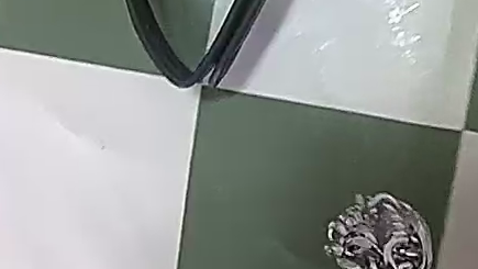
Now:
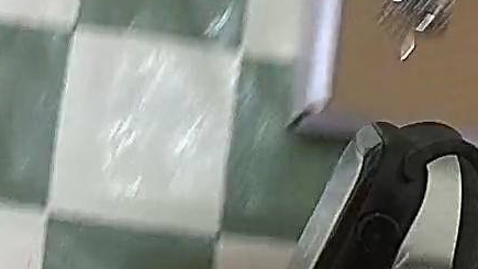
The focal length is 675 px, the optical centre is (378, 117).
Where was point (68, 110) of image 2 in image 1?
out of view
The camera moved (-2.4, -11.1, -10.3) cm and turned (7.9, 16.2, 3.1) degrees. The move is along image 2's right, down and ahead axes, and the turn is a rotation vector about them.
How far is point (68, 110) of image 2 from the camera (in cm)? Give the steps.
In image 1: out of view, so can't triangulate
Estimated depth ≈ 26.8 cm
